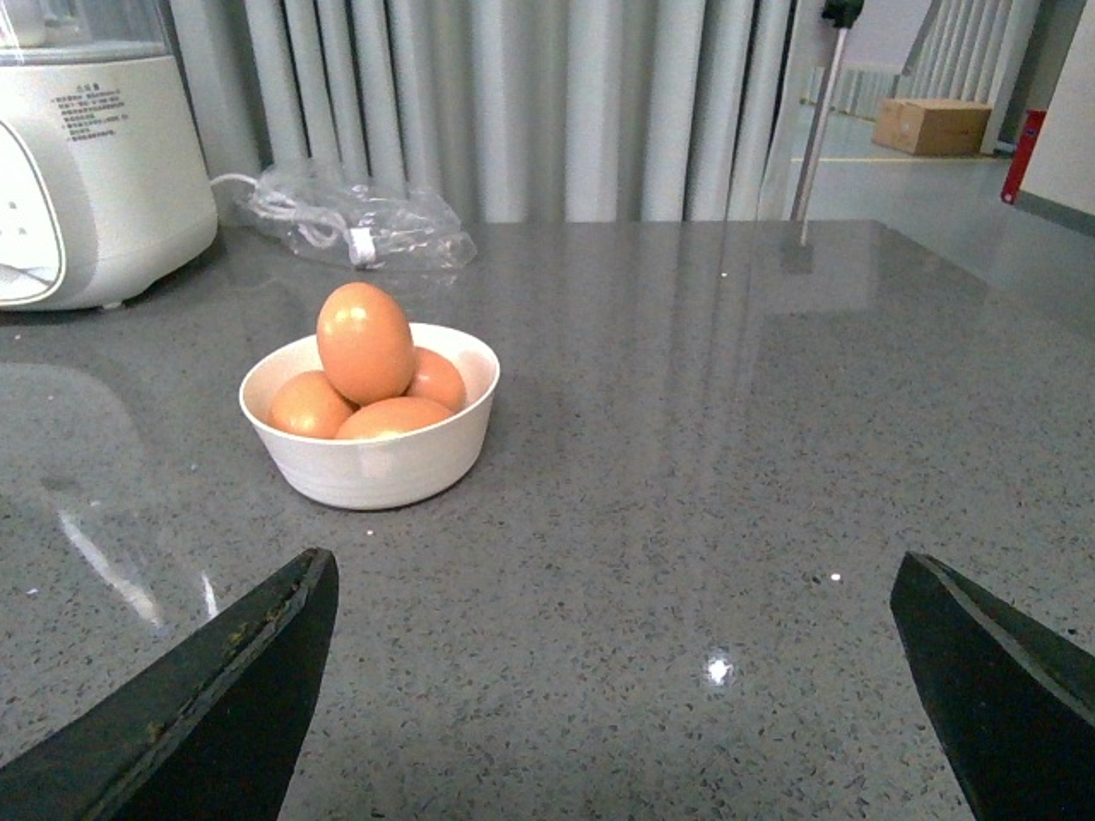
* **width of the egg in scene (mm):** 42
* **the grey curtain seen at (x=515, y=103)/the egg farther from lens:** grey curtain
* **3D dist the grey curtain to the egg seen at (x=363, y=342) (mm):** 489
